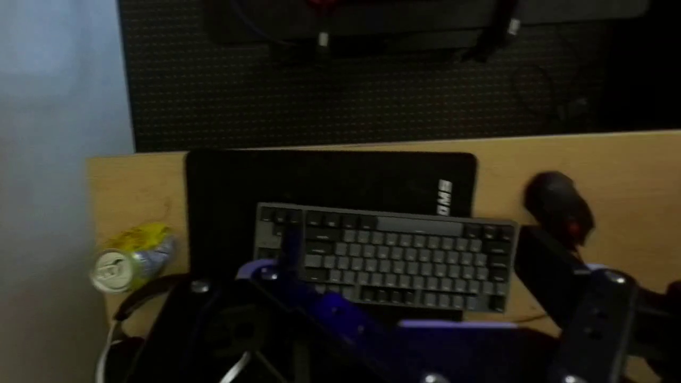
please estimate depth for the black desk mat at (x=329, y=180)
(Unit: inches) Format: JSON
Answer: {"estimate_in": 21.7}
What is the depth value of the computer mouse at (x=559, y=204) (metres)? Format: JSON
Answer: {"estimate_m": 0.525}
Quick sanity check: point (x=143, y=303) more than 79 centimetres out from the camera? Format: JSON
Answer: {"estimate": false}
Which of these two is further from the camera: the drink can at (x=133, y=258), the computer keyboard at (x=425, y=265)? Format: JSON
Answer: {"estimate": "computer keyboard"}
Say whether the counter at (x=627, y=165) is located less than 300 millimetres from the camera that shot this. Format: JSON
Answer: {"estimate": false}
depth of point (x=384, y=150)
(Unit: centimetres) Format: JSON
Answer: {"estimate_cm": 54.4}
